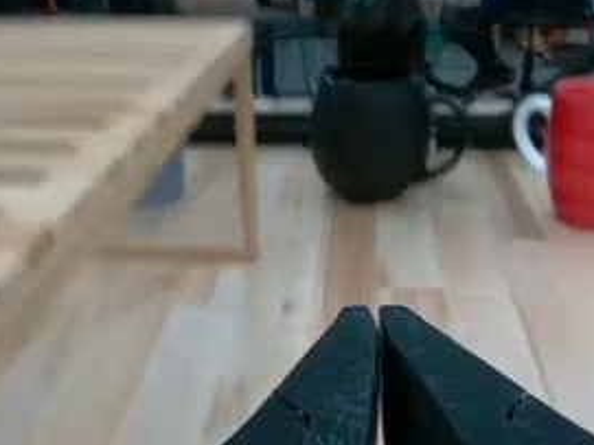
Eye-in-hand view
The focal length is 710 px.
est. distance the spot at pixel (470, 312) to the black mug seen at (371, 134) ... 193 millimetres.
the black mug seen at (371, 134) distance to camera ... 599 millimetres.
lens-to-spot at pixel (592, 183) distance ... 555 millimetres.
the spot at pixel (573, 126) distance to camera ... 550 millimetres.
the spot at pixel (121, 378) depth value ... 408 millimetres.
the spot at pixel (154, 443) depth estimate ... 357 millimetres.
